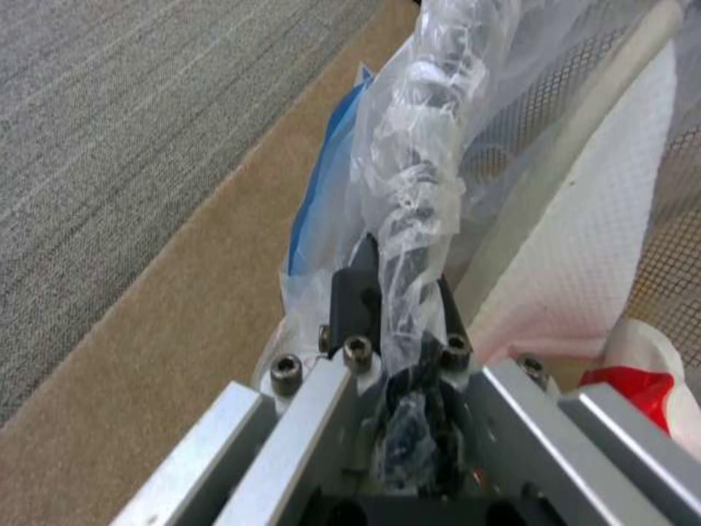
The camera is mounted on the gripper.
**Question:** Give the 3D distance separating the point at (205, 462) and the point at (59, 377). In centimetres, please. Roughly is fine.
**Answer:** about 42 centimetres

**Question:** What's the distance to the point at (632, 160) from the camera position? In centimetres, please. Roughly is fine.
**Answer:** about 13 centimetres

**Question:** Depth reading at the point at (300, 169)? In centimetres, please. Roughly is fine.
**Answer:** about 53 centimetres

**Question:** Compute the depth of the point at (316, 66) in camera coordinates. In centimetres, please. Roughly is fine.
**Answer:** about 63 centimetres

**Question:** Need depth of the point at (205, 462) from the camera. In centimetres, please. Roughly is fine.
**Answer:** about 7 centimetres

**Question:** The point at (221, 163) is how far from the camera? In centimetres, please. Roughly is fine.
**Answer:** about 52 centimetres

